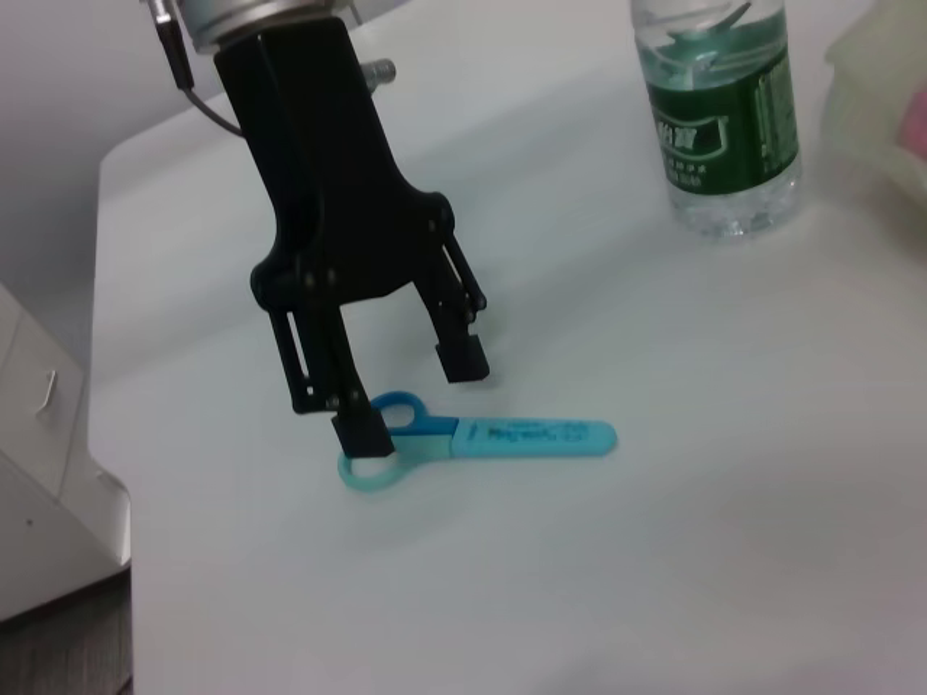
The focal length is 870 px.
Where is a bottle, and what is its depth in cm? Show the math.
Location: (713, 54)
Edges: (655, 122), (793, 107)
Apparent size = √((793 - 655)² + (122 - 107)²) = 139 px
Real size ≈ 5.6 cm
Distance from the camera = focal length × real size / apparent size = 870 × 5.6 / 139 = 35.1 cm
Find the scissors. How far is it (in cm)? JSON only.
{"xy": [429, 437], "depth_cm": 36.8}
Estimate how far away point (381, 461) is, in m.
0.378
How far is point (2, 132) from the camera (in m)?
0.735
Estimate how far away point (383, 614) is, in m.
0.324
